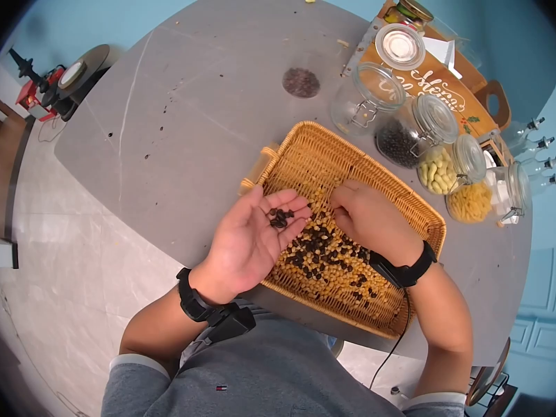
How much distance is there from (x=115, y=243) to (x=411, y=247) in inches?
56.18

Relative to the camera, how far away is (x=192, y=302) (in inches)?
8.30

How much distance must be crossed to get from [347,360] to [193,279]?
4.149 feet

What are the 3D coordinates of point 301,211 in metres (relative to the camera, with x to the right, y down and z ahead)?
(0.031, 0.003, 0.284)

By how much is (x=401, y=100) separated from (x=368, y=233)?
0.226 metres

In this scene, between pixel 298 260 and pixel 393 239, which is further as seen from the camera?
pixel 298 260

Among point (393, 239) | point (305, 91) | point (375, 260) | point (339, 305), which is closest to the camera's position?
point (393, 239)

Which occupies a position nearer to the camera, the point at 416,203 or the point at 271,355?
the point at 271,355

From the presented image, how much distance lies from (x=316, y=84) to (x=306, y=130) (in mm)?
131

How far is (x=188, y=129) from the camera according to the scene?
0.341 m

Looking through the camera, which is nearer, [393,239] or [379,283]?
[393,239]

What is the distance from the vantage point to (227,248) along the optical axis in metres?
0.212

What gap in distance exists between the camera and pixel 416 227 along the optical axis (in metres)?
0.361

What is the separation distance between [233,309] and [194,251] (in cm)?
12.6

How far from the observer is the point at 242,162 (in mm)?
344

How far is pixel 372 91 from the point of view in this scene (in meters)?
0.399

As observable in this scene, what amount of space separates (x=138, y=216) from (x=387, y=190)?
0.447 metres

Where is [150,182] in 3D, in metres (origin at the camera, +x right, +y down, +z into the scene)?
(-0.220, -0.046, 0.320)

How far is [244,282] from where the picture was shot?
0.748ft

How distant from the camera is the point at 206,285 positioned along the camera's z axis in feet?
0.707

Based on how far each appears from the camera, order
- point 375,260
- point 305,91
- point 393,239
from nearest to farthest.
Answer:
point 393,239 < point 375,260 < point 305,91

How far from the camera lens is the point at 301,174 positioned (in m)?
0.343

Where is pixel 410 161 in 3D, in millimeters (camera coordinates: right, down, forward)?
(264, -96, 360)
